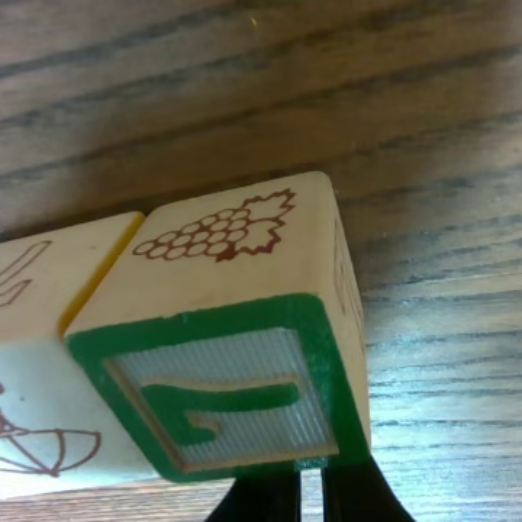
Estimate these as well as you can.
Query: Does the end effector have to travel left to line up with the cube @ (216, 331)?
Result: yes
